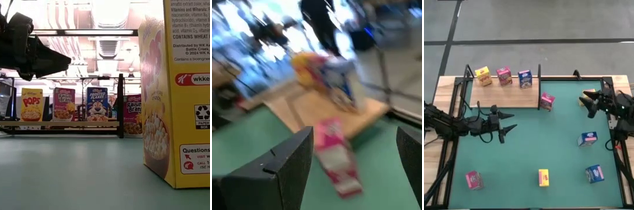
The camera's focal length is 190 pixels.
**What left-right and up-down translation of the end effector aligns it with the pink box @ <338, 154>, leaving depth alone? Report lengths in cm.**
1.7 centimetres left / 10.2 centimetres down

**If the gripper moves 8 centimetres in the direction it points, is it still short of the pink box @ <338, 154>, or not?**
Yes

